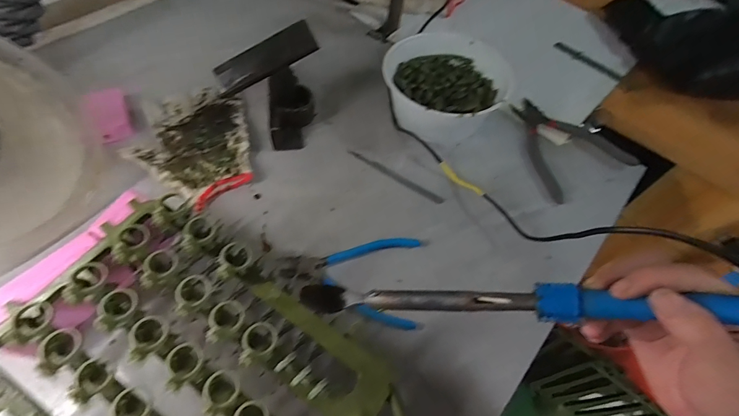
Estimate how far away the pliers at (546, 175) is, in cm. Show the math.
Edges: (512, 104), (562, 204)
Real span parallel to the image plane: about 15.8 cm
Span in the image = sqrt((562 - 512)^2 + (204 - 104)^2) = 112 px
Focal length: about 380 px
Depth = focal length * real span / span in the image = 380 * 15.8 / 112 = 53.6 cm
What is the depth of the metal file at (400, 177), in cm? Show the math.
Edges: (348, 150), (443, 202)
Real span parallel to the image plane: about 14.1 cm
Span in the image = sqrt((443 - 348)^2 + (202 - 150)^2) = 108 px
Depth = focal length * real span / span in the image = 380 * 14.1 / 108 = 49.6 cm
